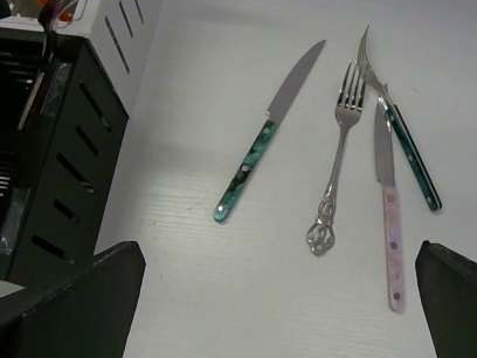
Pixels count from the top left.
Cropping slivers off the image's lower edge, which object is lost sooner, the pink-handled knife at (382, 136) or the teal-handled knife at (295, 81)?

the pink-handled knife

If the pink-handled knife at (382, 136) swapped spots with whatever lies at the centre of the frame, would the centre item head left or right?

right

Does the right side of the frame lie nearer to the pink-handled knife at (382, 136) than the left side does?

yes

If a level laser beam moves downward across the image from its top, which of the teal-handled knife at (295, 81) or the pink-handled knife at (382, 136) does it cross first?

the teal-handled knife

